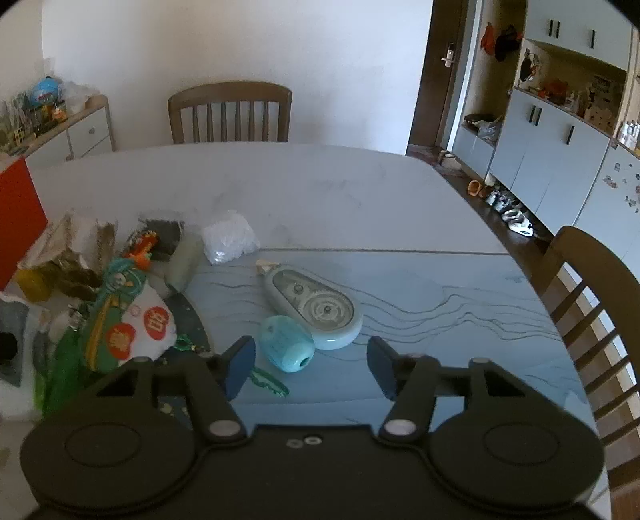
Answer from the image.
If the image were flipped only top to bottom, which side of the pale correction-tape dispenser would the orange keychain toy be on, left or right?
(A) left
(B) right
A
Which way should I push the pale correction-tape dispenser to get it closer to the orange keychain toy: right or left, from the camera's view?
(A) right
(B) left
B
